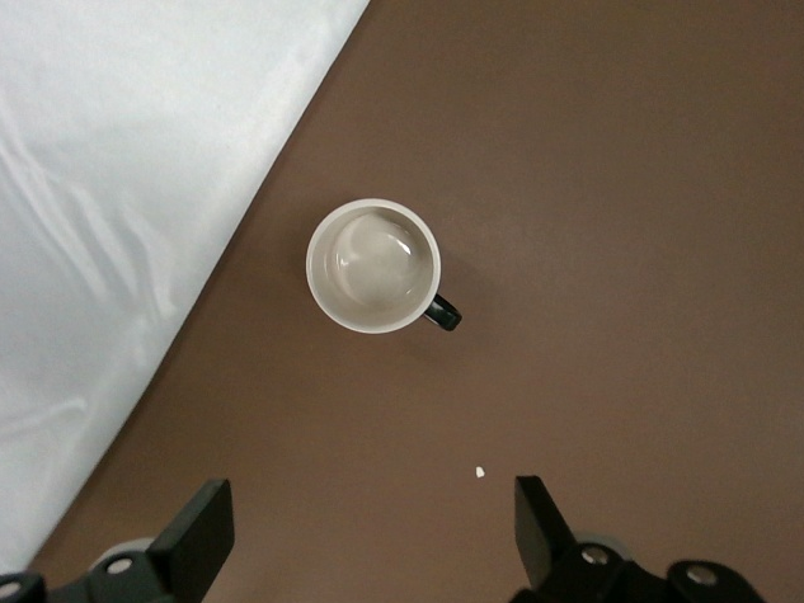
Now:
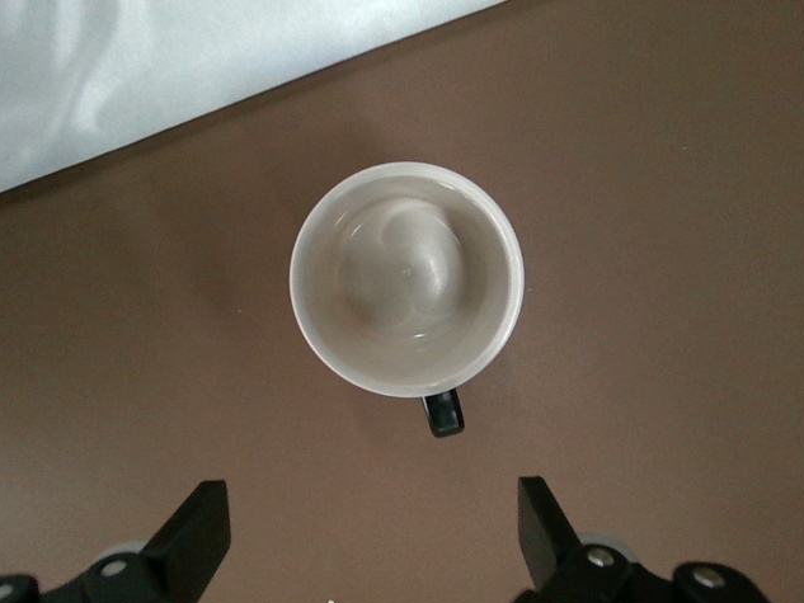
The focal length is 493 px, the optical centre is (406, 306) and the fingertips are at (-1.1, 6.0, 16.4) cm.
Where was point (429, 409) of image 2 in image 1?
[432, 318]
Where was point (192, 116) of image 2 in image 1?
[214, 264]
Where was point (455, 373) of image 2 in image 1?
[429, 292]
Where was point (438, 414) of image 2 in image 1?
[440, 318]
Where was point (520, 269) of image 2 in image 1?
[422, 223]
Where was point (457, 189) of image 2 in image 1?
[364, 206]
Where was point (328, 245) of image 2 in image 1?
[329, 278]
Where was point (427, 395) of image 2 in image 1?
[424, 310]
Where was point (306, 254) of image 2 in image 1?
[322, 292]
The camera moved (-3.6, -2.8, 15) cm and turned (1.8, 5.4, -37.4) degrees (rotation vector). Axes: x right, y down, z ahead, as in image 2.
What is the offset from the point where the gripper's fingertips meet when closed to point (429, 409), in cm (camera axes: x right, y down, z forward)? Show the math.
Match in image 1: (432, 318)
Lens distortion: small
With the camera's turn undone = (432, 318) rotated by (-1.8, -5.4, 37.4) degrees = (371, 331)
Parallax in y = 331 - 409 = -78 px
Pixels from centre = 331 - 306 = 25 px
Depth = (focal length × move down - pixels from centre × move ahead) / parallax = (493 × (-2.8) - 25 × 15) / (-78) = (-1380.4 - 375) / (-78) = -1755.4 / (-78) = 22.5 cm
Right of the camera = (x - centre x) × depth / focal length = (429 - 406) × 22.5 / 493 = 1.0 cm
Down from the camera = (y - centre y) × depth / focal length = (409 - 306) × 22.5 / 493 = 4.7 cm
From the fingertips = (right, down, depth) - fingertips = (1.0, 4.7, 22.5) - (-1.1, 6.0, 16.4) = (2.1, -1.3, 6.1) cm
Between the fingers? no
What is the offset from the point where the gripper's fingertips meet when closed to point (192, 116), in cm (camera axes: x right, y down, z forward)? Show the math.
Match in image 1: (214, 264)
Lens distortion: small
With the camera's turn undone = (214, 264) rotated by (-1.8, -5.4, 37.4) degrees = (226, 151)
Parallax in y = 151 - 116 = 35 px
Pixels from centre = 151 - 306 = -155 px
Depth = (focal length × move down - pixels from centre × move ahead) / parallax = (493 × (-2.8) - (-155) × 15) / 35 = (-1380.4 - (-2325)) / 35 = 944.6 / 35 = 27.0 cm
Right of the camera ≈ -11.8 cm
Down from the camera ≈ -10.5 cm
From the fingertips = (right, down, depth) - fingertips = (-11.8, -10.5, 27.0) - (-1.1, 6.0, 16.4) = (-10.7, -16.5, 10.6) cm
Between the fingers? no
